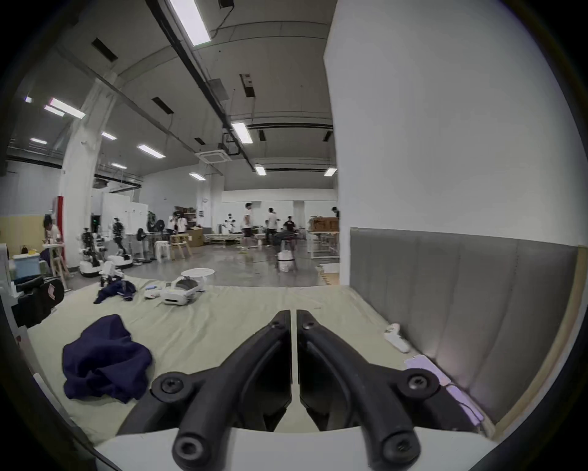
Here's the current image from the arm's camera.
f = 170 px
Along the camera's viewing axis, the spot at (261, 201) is 291.9 in out.
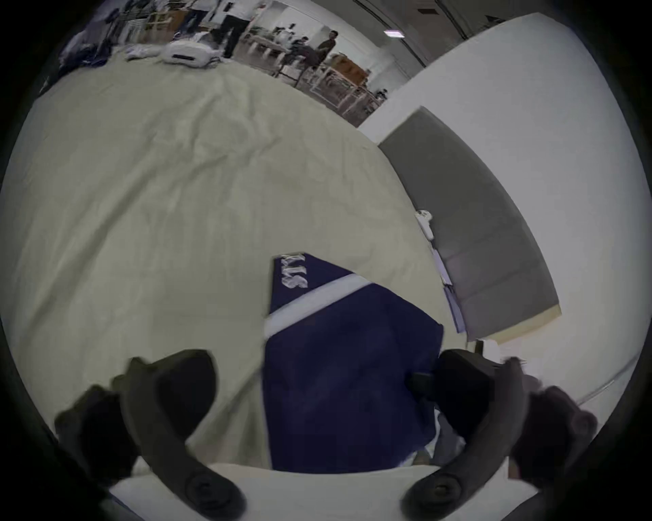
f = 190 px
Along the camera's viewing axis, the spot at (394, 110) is 40.1 in out.
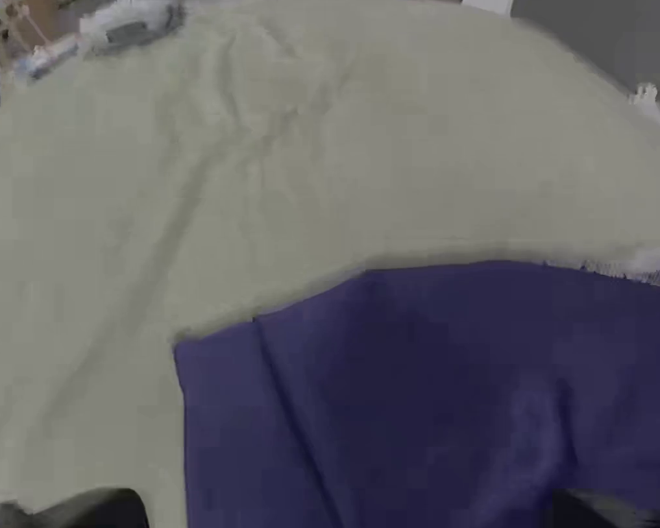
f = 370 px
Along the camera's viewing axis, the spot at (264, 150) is 12.4 in out.
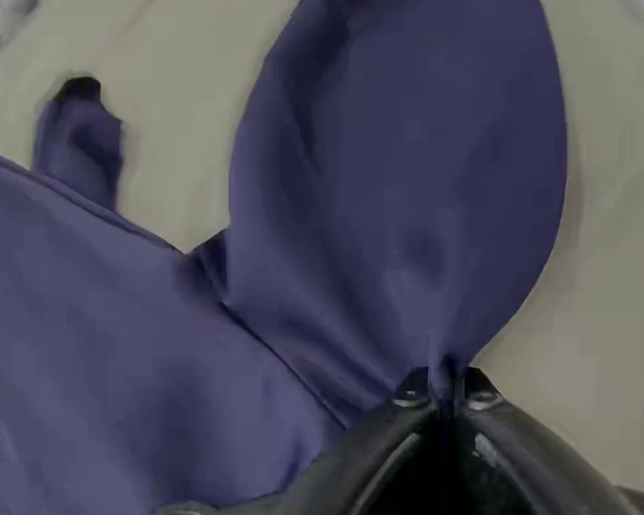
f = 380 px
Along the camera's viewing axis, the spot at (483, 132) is 5.7 in out.
